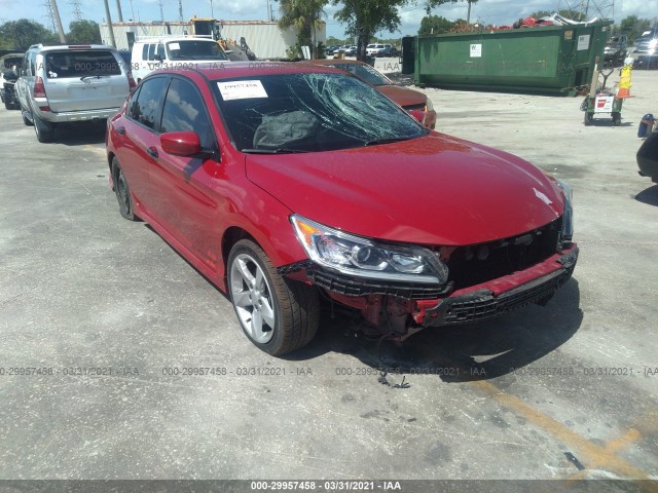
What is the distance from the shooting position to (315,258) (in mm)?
2586

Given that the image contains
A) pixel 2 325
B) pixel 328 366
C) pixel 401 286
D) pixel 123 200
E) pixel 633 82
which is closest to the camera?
pixel 401 286

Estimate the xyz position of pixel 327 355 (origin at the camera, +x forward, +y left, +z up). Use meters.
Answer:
(3.24, 0.01, -0.68)

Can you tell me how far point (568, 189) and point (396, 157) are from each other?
4.07 ft

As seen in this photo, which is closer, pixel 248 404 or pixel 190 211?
pixel 248 404

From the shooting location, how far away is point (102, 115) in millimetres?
10469

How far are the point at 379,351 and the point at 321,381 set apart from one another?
461 mm

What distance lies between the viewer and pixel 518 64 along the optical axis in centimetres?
1800

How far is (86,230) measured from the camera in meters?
5.62

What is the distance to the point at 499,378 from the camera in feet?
9.84

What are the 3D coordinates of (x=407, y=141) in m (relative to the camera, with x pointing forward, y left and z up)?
(3.78, -0.57, 0.77)

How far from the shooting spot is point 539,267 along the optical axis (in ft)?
9.64

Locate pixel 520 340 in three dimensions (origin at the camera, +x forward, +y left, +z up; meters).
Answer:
(3.33, -1.23, -0.60)

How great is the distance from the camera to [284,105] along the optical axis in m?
3.72

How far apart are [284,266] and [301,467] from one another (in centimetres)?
98

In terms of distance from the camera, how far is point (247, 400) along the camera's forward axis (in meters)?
2.87

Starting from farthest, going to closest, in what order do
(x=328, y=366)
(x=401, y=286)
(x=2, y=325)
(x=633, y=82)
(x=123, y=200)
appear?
(x=633, y=82)
(x=123, y=200)
(x=2, y=325)
(x=328, y=366)
(x=401, y=286)

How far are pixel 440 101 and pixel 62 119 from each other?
12.2m

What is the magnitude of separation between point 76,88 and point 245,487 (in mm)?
10086

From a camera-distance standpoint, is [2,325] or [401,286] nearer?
[401,286]

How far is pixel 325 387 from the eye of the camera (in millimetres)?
2959

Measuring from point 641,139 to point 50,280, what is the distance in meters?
9.94

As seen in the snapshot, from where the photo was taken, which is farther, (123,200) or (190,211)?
(123,200)
